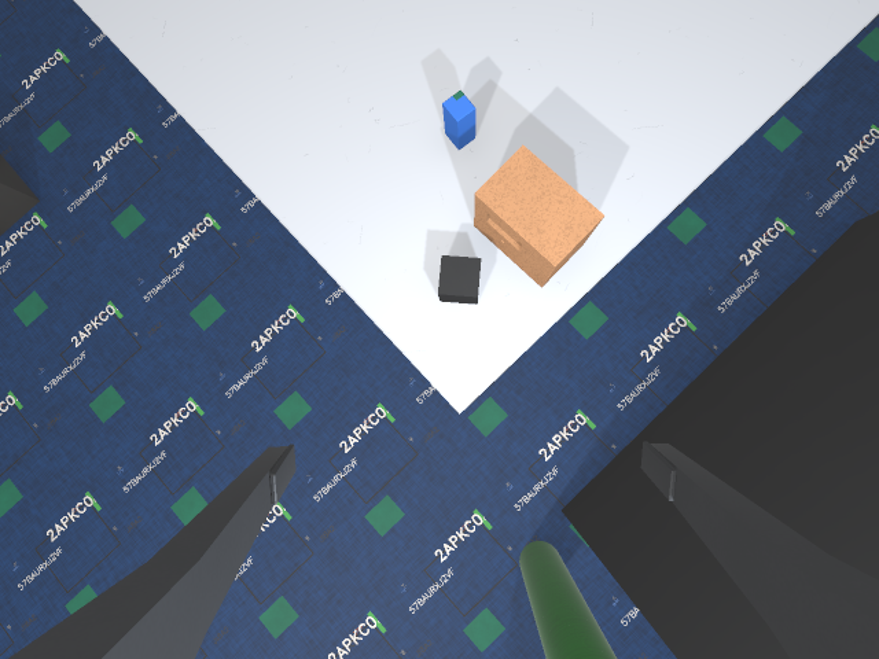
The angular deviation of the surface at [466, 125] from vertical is 0°.
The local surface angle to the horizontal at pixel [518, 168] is 0°.
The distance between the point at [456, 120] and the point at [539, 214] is 12.1 centimeters.
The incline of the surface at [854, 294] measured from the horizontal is 90°.
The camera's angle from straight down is 8°.
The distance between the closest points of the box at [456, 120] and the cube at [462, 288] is 11.7 centimeters.
